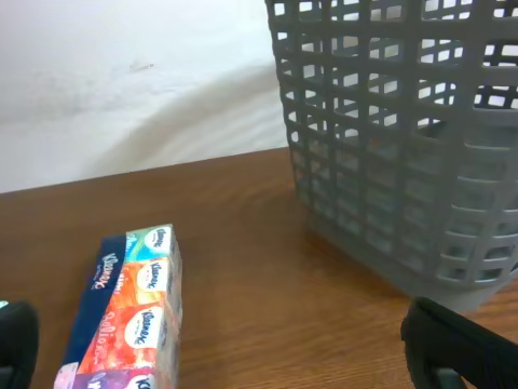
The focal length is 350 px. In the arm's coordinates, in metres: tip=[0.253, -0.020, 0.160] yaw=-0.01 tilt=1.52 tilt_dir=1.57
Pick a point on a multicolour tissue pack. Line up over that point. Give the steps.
Multicolour tissue pack: at (121, 350)
Where the gripper would land: below the image
Gap right in the image ≈ -0.086 m
Gap up in the image ≈ 0.085 m
Image right, in the arm's axes = (cos(yaw), sin(yaw)) = (cos(-0.01), sin(-0.01)) = (1.000, -0.010)
Image up, in the arm's axes = (-sin(yaw), cos(yaw)) = (0.010, 1.000)
Move = gap right × image right + gap up × image up = -0.086 × (1.000, -0.010) + 0.085 × (0.010, 1.000) = (-0.085, 0.086) m
Goal = tip + move = (0.253, -0.020) + (-0.085, 0.086) = (0.168, 0.066) m
Distance to move = √((-0.085)² + 0.086²) = 0.121 m
Already lined up (within 0.02 m)? 0.121 ≥ 0.02, so no
